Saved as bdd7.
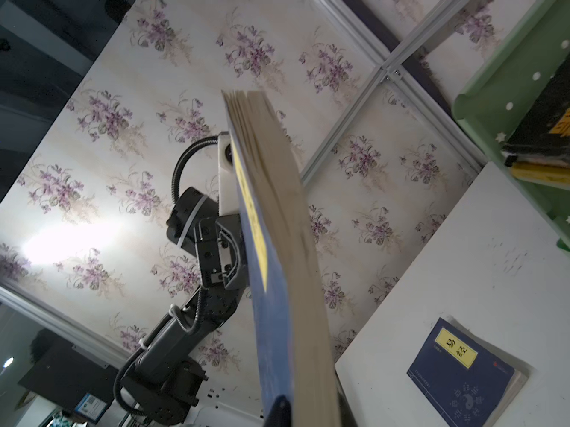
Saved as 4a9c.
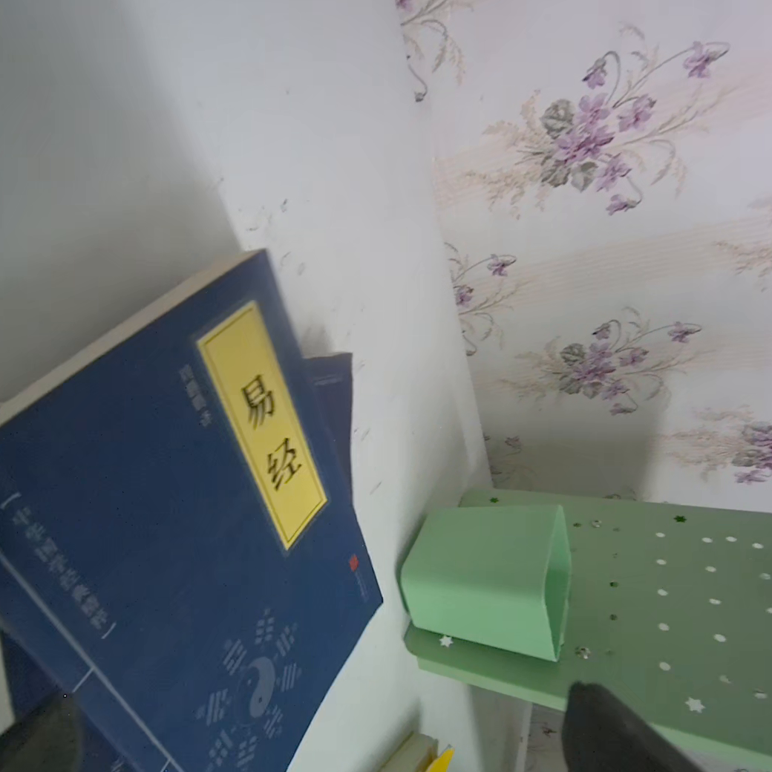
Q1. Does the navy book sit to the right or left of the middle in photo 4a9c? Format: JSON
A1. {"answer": "left"}

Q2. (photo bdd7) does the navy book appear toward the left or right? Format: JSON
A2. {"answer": "right"}

